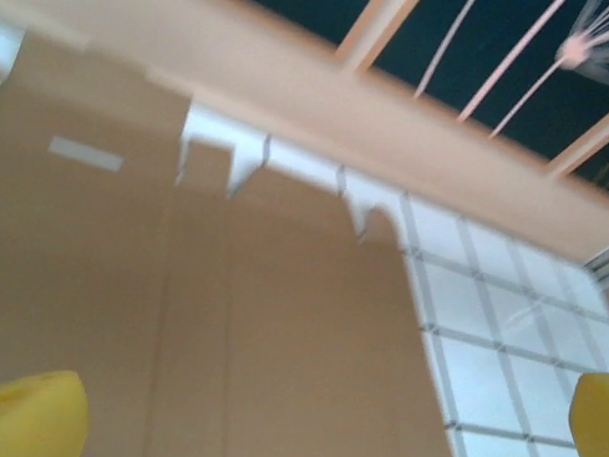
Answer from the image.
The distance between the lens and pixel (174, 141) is 48.6 cm.
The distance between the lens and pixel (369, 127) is 60.8 cm.
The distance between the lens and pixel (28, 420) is 7.9 cm.
